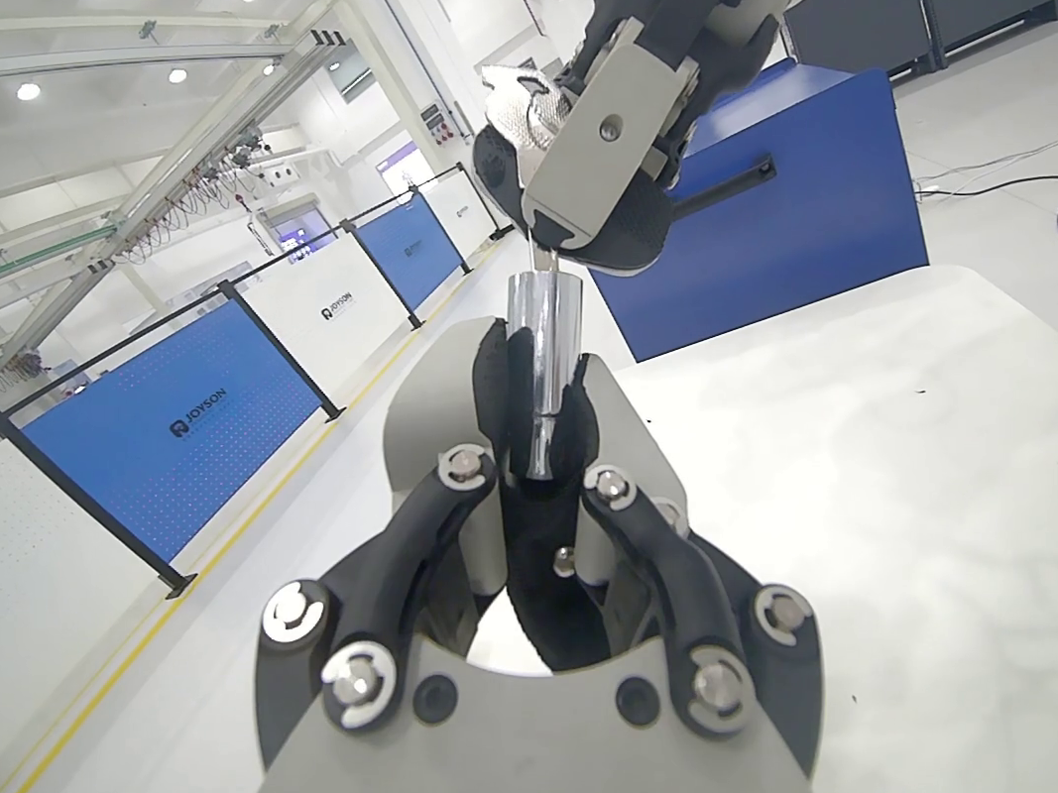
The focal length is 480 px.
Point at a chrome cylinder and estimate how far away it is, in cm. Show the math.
Position in the image: (544, 301)
Endpoints: (540, 479), (546, 271)
Apparent size = sqrt((546 - 540)^2 + (479 - 271)^2) = 208 px
Real size ≈ 5.0 cm
Depth = focal length * real size / apparent size = 480 * 5.0 / 208 = 11.5 cm
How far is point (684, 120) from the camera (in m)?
0.126
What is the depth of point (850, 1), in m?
2.964
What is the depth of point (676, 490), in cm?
9.3
